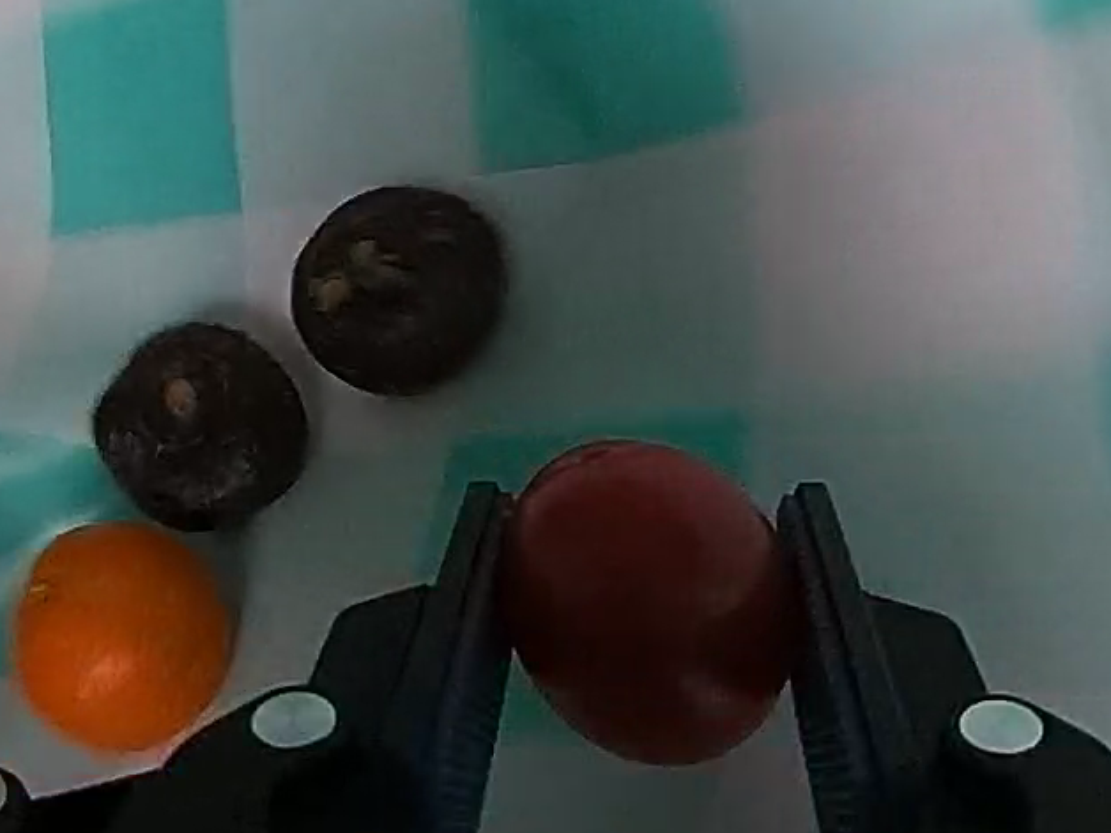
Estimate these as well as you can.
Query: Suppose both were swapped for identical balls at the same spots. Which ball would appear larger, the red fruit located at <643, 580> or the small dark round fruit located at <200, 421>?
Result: the red fruit
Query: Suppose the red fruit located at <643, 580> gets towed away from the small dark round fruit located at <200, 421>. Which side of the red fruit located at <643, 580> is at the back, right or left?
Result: left
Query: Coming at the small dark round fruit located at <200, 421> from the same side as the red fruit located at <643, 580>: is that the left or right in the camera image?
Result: right
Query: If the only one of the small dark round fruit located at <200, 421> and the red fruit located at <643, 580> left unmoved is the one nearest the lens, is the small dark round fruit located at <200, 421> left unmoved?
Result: no
